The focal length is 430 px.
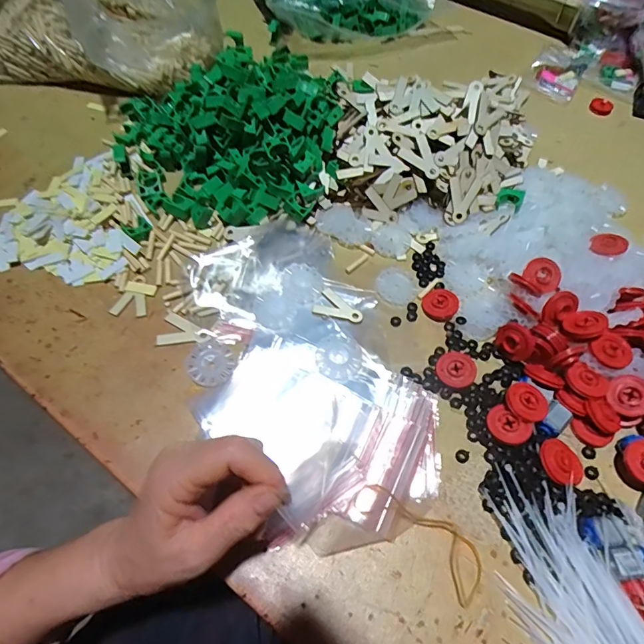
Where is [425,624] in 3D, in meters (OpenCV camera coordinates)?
(0.067, 0.195, 0.277)

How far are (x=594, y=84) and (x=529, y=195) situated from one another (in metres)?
0.287

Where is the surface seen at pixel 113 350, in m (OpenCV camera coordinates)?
(-0.178, 0.025, 0.366)

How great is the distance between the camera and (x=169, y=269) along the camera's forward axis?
40.8cm

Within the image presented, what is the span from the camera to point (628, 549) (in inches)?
11.54

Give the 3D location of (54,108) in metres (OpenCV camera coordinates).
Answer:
(-0.366, -0.293, 0.588)

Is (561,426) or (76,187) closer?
(561,426)

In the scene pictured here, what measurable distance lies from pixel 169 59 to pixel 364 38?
0.929 feet

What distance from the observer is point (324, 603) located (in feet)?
0.920

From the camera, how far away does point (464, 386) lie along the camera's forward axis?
0.356 m

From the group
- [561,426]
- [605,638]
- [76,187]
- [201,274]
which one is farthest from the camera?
[76,187]

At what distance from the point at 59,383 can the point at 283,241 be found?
228 millimetres

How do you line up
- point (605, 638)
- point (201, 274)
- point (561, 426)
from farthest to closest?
point (201, 274) > point (561, 426) > point (605, 638)

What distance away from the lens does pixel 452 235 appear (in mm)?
430

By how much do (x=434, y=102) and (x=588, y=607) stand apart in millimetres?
442

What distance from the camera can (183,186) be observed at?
44.7cm

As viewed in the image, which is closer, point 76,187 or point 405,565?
point 405,565

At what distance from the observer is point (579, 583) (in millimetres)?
285

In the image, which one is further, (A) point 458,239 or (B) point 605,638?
(A) point 458,239

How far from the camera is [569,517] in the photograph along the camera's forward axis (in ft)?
0.993

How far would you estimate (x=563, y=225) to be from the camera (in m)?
0.424

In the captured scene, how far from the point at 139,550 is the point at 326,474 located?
0.131 meters

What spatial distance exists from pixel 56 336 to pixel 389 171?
0.347 m
